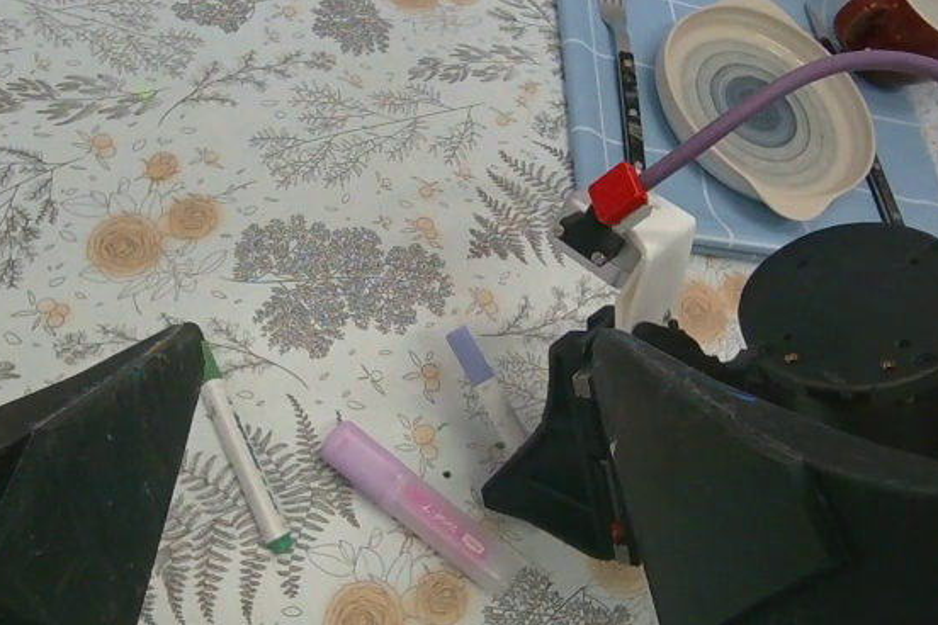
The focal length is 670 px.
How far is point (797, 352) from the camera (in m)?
0.179
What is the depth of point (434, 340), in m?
0.394
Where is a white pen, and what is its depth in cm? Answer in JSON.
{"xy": [274, 529], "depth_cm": 32.2}
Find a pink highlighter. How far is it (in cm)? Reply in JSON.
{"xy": [361, 461], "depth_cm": 33.8}
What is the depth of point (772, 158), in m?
0.506
